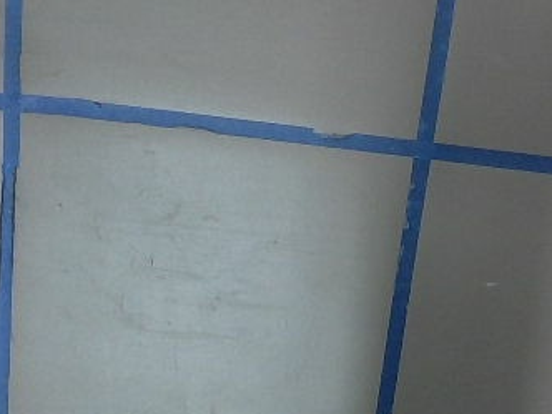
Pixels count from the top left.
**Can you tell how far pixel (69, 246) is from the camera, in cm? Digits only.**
47.2

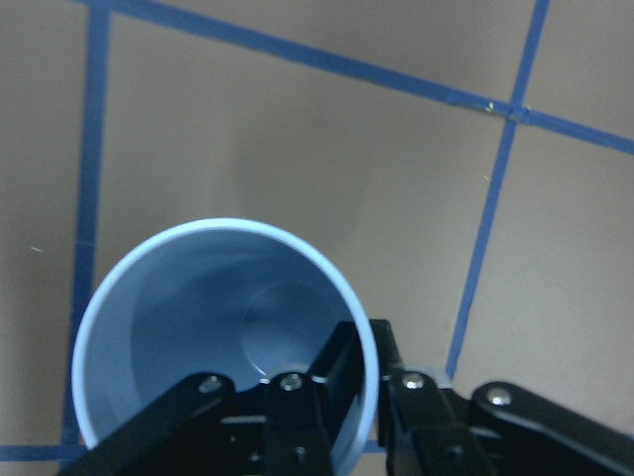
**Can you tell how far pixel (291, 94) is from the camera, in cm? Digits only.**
25.5

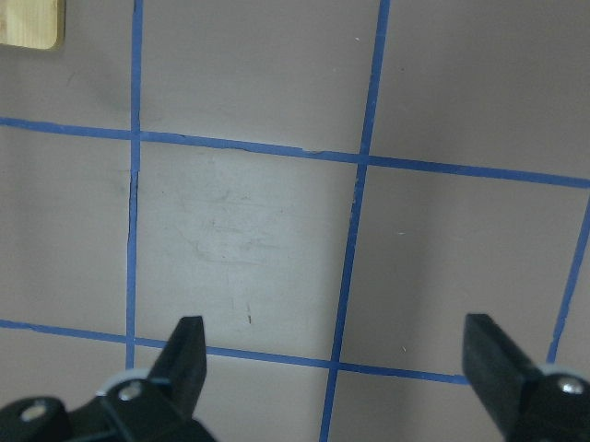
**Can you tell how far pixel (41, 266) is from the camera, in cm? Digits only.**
48.8

